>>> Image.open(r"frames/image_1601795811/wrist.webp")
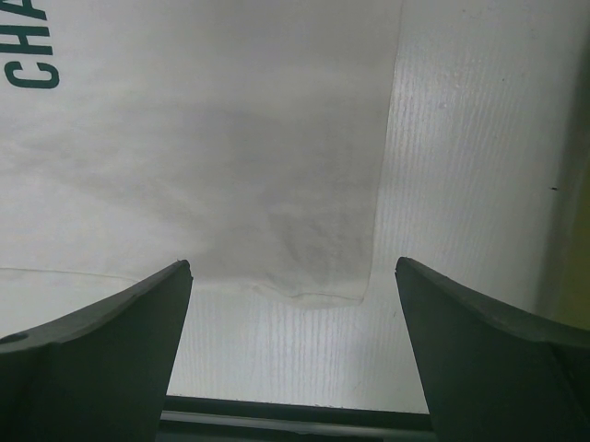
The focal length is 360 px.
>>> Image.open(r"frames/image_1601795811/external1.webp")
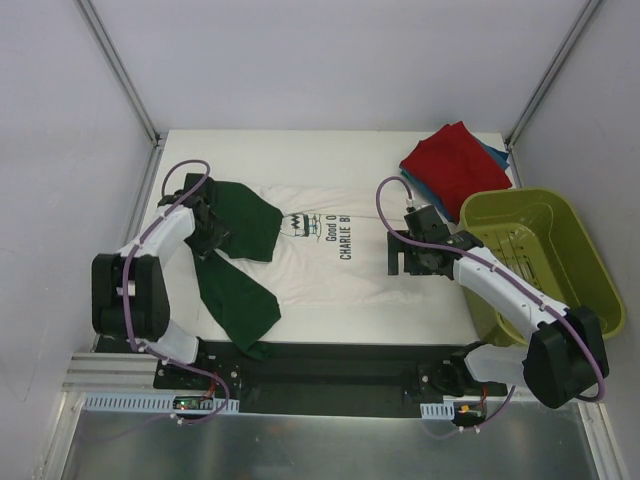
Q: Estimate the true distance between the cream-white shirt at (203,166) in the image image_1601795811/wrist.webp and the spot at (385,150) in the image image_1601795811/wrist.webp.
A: 0.104 m.
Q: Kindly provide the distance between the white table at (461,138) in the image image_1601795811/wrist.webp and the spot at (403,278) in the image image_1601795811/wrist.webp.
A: 0.100 m.
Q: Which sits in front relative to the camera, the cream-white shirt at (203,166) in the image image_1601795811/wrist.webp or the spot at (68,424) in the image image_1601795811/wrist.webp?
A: The spot at (68,424) in the image image_1601795811/wrist.webp.
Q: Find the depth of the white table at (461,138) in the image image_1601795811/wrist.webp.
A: 0.197 m.
